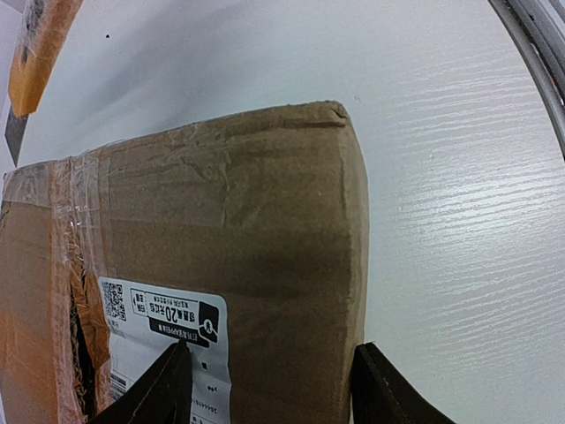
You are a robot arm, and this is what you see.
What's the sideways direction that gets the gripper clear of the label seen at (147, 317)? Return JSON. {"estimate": "right"}
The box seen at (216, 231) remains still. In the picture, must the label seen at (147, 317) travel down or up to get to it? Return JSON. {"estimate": "up"}
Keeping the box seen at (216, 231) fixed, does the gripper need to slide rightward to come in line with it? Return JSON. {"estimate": false}
